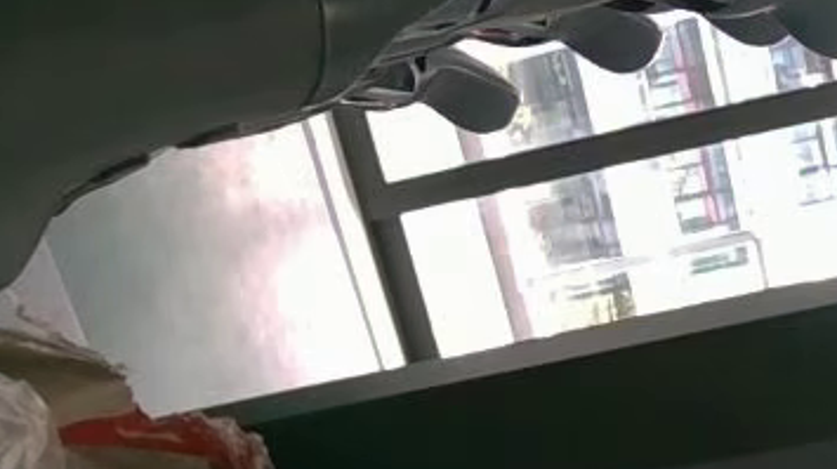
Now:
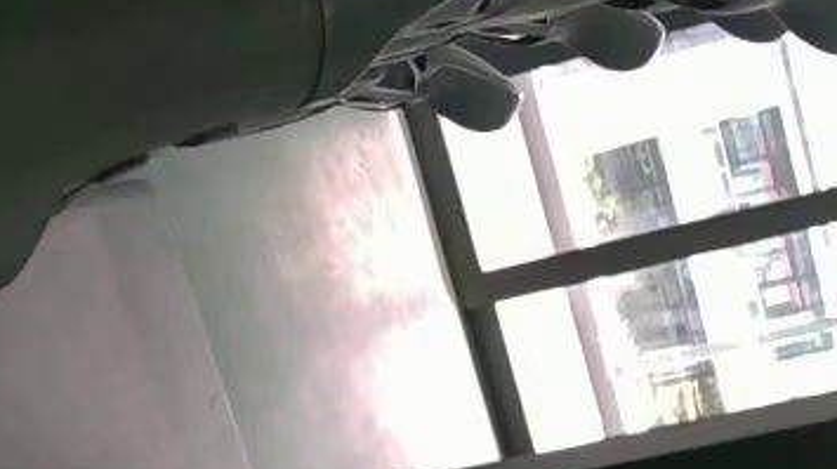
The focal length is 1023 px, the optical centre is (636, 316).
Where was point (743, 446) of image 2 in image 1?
[605, 360]
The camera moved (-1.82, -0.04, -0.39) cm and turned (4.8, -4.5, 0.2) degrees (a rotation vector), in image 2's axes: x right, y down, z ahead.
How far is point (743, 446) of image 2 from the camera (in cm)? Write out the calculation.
Match in image 1: (605, 360)
Lens distortion: small
With the camera's turn undone = (605, 360) rotated by (-4.8, 4.5, -0.2) degrees = (686, 446)
Shift in x = 686 - 743 = -57 px
Pixels from centre = 686 - 636 = 50 px
Depth = (focal length · move right - pixels from centre · move ahead) / shift = (1023 · (-1.82) - 50 · (-0.39)) / (-57) = (-1861.86 - (-19.5)) / (-57) = -1842.36 / (-57) = 32.3 cm
